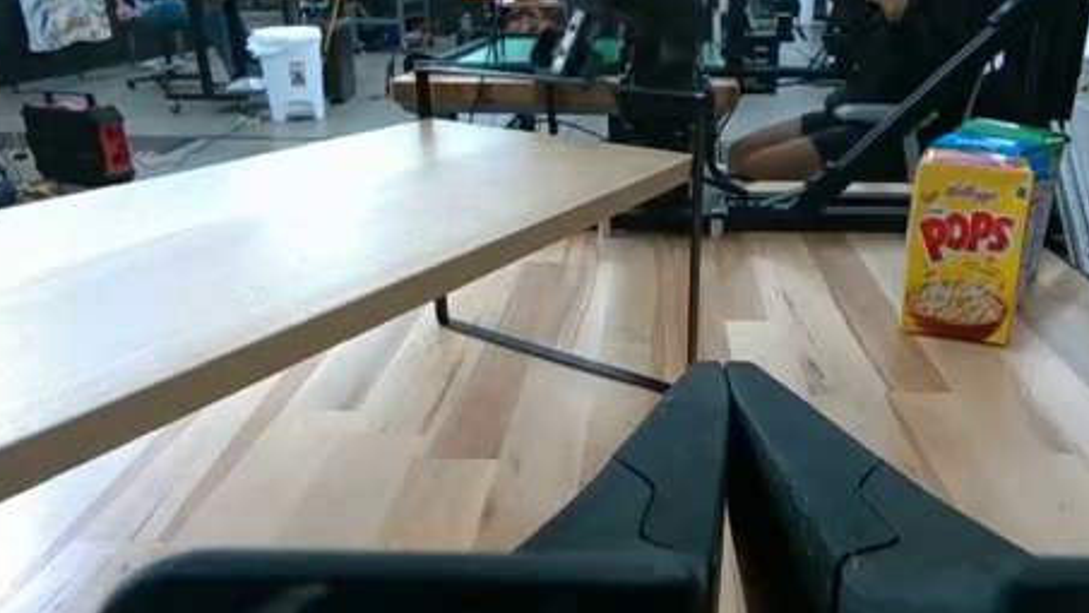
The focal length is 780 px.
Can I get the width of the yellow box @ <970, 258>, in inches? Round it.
Best guess: 3 inches.
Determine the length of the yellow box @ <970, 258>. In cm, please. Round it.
I'd guess 13 centimetres.
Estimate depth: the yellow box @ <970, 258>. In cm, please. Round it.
Approximately 53 centimetres.
